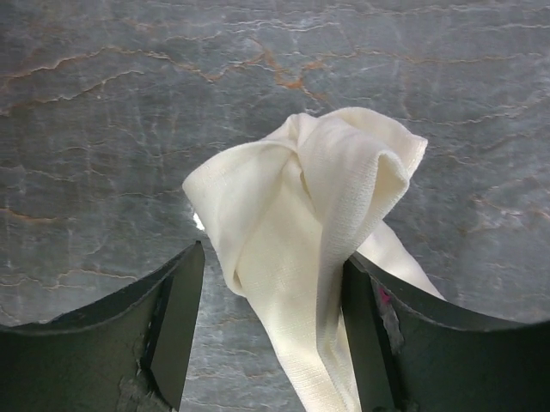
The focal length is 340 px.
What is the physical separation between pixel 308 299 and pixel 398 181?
65 millimetres

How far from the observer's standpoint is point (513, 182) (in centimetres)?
19.4

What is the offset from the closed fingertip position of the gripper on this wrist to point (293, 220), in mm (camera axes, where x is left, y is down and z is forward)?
(-11, -15, 10)

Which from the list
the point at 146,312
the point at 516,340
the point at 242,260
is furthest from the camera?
the point at 242,260

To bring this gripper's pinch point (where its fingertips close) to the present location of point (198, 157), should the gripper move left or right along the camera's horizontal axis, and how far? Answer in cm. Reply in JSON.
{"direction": "left", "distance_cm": 4.3}

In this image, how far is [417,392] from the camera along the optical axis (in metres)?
0.069

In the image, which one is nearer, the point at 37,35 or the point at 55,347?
the point at 55,347

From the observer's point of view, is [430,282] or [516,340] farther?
[430,282]

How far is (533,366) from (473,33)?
8.44 inches

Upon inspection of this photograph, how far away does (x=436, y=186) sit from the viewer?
0.643ft

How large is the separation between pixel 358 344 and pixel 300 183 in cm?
7.5

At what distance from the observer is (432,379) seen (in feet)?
0.203

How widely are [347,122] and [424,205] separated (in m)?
0.077

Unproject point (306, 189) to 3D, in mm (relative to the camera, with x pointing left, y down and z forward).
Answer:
(-15, -8, 156)

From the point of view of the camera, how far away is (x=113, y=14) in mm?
206

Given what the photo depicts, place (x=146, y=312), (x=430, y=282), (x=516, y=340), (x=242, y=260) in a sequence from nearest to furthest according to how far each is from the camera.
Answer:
(x=516, y=340), (x=146, y=312), (x=242, y=260), (x=430, y=282)

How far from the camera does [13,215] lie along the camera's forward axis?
207 mm

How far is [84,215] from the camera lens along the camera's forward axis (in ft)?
0.674

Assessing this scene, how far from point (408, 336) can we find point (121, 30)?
228 mm

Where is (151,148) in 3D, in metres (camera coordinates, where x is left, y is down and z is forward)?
(0.074, -0.036, 0.204)

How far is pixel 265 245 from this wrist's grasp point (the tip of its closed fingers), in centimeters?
1.3

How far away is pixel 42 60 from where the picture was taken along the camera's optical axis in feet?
0.682

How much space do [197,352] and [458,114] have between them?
210 millimetres

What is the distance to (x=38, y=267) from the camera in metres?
0.206

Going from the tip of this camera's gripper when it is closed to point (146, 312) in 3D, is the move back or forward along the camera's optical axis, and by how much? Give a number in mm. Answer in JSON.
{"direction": "back", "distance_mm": 66}

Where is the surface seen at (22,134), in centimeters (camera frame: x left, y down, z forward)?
(15.7, -4.5, 20.8)
